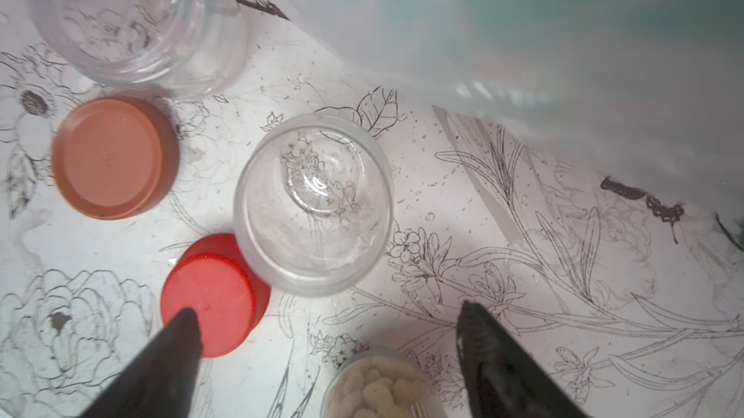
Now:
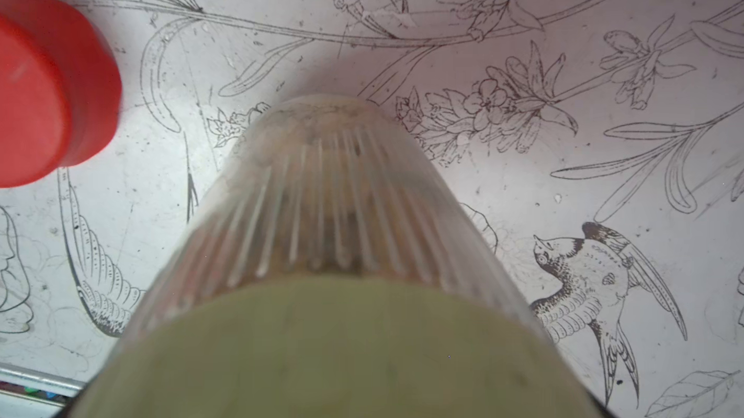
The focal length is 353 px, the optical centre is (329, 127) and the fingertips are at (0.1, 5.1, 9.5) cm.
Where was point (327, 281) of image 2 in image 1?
out of view
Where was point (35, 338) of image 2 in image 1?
out of view
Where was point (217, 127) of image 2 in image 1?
[314, 341]
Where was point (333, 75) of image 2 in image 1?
[392, 330]
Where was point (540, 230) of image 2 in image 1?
out of view
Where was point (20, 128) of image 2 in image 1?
[226, 326]
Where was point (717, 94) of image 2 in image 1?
[631, 407]
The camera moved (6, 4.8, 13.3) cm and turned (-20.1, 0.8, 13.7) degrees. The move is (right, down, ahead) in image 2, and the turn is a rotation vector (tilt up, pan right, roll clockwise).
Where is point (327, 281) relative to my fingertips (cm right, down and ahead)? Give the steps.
Match in image 1: out of view, so can't triangulate
Depth ≈ 6.1 cm
Right of the camera = (x - centre x) * depth / focal length = (327 - 329) * 6.1 / 353 = 0.0 cm
Down from the camera = (y - centre y) * depth / focal length = (281 - 127) * 6.1 / 353 = 2.7 cm
From the fingertips = (right, down, depth) - fingertips = (0.0, 2.7, 6.1) - (0.1, 5.1, 9.5) = (-0.1, -2.4, -3.4) cm
Is that point where the fingertips would close? no
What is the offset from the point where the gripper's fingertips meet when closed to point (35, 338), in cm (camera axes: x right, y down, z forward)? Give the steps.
Match in image 1: out of view, so can't triangulate
Depth ≈ 19.5 cm
Right of the camera ≈ -16.3 cm
Down from the camera ≈ 10.9 cm
From the fingertips = (right, down, depth) - fingertips = (-16.3, 10.9, 19.5) - (0.1, 5.1, 9.5) = (-16.4, 5.8, 10.0) cm
Is that point where the fingertips would close? no
